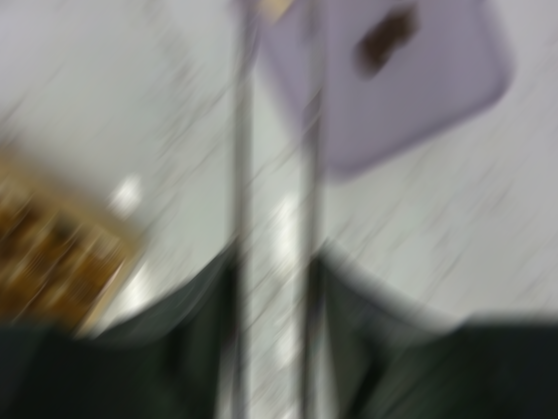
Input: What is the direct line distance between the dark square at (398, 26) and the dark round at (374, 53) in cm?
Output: 3.1cm
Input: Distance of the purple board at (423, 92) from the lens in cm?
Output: 34.0cm
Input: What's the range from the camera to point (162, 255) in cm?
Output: 33.8cm
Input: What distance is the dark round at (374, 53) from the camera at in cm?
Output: 32.0cm
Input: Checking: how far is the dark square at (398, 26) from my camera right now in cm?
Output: 31.5cm
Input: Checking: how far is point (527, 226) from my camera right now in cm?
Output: 37.2cm
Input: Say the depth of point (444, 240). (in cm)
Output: 36.4cm
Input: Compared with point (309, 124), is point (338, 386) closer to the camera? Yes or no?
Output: Yes
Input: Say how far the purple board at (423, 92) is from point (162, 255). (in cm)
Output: 30.0cm
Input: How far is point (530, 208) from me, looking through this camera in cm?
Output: 37.0cm
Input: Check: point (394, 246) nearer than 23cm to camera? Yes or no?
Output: No
